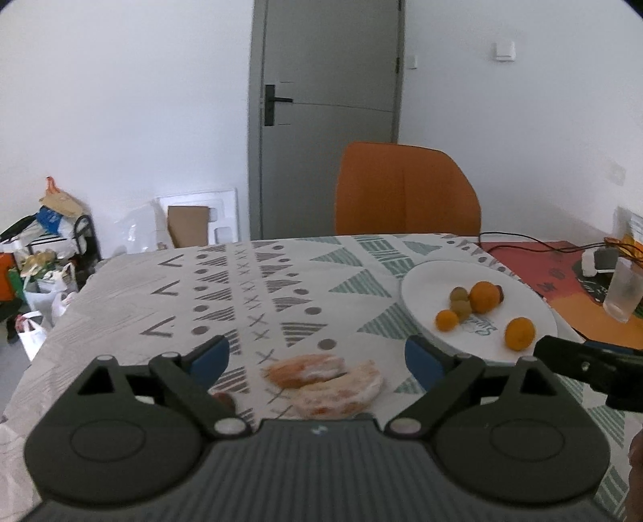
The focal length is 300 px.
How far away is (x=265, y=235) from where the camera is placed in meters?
1.781

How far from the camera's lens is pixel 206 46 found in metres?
1.191

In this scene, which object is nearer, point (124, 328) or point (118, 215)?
point (124, 328)

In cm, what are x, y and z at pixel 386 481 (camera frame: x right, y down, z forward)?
(1.2, 3.8, 4.3)

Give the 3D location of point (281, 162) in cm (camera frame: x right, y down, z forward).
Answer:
(-21.7, -60.0, 160.7)

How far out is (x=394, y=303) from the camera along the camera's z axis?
0.369 metres

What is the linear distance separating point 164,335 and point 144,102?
1576mm

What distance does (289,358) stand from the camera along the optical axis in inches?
10.61

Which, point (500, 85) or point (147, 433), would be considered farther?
point (500, 85)

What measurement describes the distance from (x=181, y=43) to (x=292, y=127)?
835mm

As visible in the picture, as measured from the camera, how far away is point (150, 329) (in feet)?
0.978

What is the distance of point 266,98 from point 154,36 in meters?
0.786

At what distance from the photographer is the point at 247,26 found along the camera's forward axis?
46.74 inches

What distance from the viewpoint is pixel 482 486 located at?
0.122ft

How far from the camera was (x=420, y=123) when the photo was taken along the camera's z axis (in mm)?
1445

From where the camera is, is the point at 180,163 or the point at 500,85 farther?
the point at 180,163

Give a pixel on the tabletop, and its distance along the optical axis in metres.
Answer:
(121, 289), 0.365 metres

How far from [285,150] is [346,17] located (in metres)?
0.912
